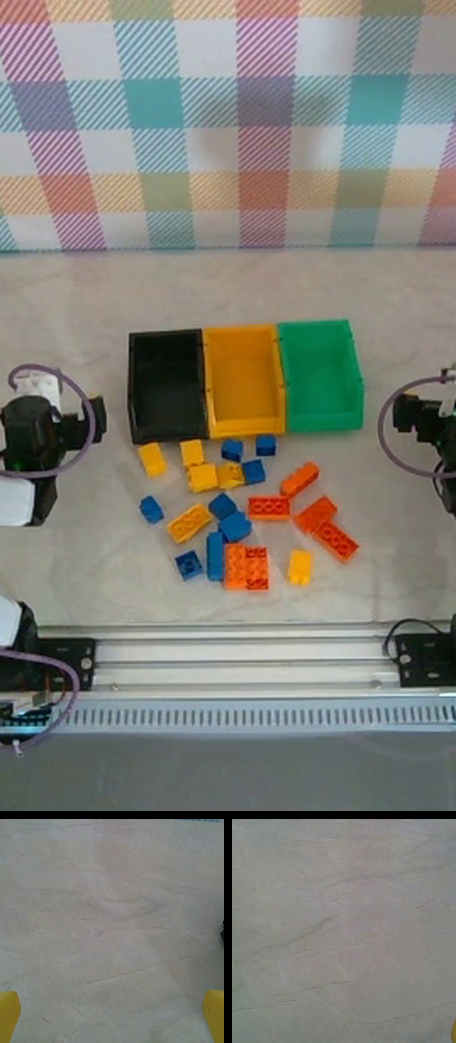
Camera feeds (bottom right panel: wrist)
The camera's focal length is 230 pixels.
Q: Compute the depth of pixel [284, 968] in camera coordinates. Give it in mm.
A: Its depth is about 181 millimetres.
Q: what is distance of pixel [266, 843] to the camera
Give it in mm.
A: 313 millimetres, roughly.
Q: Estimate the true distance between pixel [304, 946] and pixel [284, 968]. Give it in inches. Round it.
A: That's roughly 1 inch.
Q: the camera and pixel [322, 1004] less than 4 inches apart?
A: nope
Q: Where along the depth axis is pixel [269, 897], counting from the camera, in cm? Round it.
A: I'd estimate 24 centimetres.
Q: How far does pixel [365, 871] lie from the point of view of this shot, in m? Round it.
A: 0.26 metres or so.
